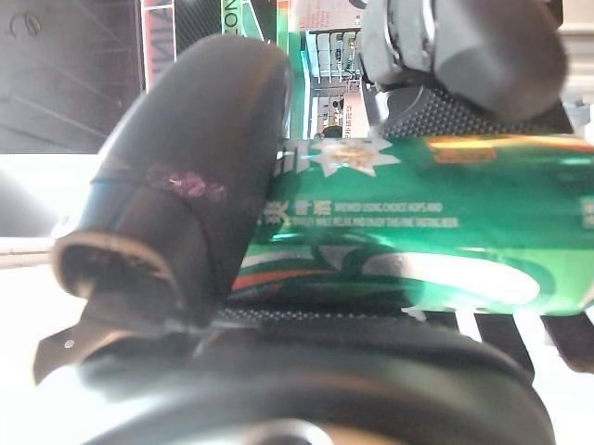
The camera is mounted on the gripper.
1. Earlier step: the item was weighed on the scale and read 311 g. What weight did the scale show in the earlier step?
311 g
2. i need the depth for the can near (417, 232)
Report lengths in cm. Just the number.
7.0
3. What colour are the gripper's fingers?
The gripper's fingers are black.
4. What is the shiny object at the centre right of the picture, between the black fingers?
A beer can
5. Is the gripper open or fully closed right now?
It is partly open, with its fingers closed around an object.
